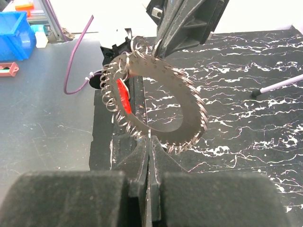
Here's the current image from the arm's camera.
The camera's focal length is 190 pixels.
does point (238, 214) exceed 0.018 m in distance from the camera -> yes
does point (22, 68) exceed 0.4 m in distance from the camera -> yes
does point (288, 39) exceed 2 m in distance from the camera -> no
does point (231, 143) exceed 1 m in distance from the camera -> no
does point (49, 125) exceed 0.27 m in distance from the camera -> yes
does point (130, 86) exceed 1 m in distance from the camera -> no
